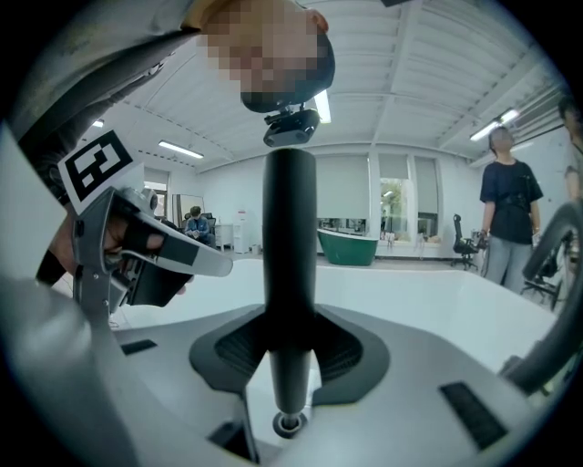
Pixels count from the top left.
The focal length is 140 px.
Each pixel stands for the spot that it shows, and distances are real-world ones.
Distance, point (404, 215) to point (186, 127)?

5.16m

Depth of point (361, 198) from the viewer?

2.98m

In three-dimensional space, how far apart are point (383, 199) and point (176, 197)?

5.73m

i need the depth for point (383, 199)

2.79m

